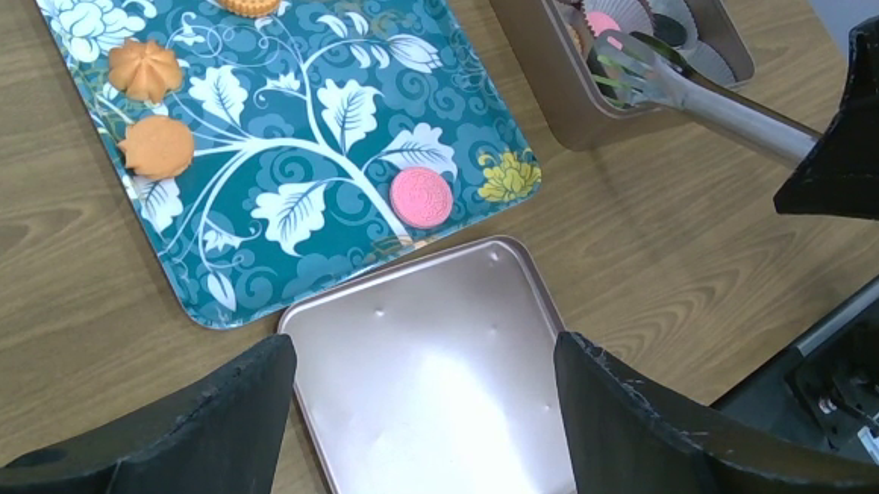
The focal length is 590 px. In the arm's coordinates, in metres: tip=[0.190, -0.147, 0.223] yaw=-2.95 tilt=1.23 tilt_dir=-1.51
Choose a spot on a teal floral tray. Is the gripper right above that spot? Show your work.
Teal floral tray: at (308, 102)
Where the gripper would land: (305, 421)
Gap right in the picture ≈ -0.011 m
Gap up in the picture ≈ 0.208 m
Picture right, in the arm's axes = (cos(yaw), sin(yaw)) = (cos(-2.95), sin(-2.95)) = (-0.982, -0.190)
Picture up, in the arm's axes = (-sin(yaw), cos(yaw)) = (0.190, -0.982)
Move = gap right × picture right + gap up × picture up = -0.011 × (-0.982, -0.190) + 0.208 × (0.190, -0.982) = (0.050, -0.202) m
Target = tip + move = (0.190, -0.147) + (0.050, -0.202) = (0.240, -0.349) m
Distance to move = √(0.050² + (-0.202)²) = 0.208 m
Lined up (within 0.02 m)? 0.208 ≥ 0.02, so no
